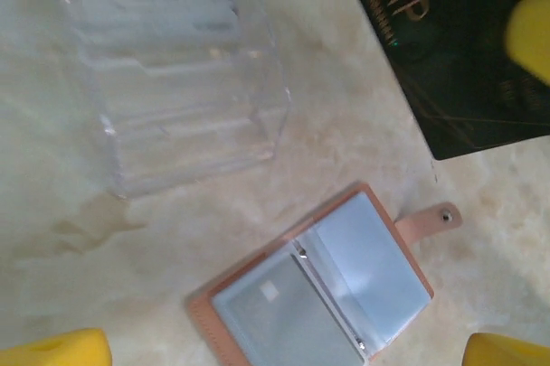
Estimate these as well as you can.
1. In reach or out of reach: with a 3 inches straight-line reach from the fingertips, is the card holder at (296, 321) within reach?
Options: No | Yes
No
2. depth relative to the camera, the card holder at (296, 321) vs the dark card: farther or closer?
Options: farther | closer
farther
3. On which side of the dark card do the gripper's jaws appear in the photo, left or right?
Options: right | left
left
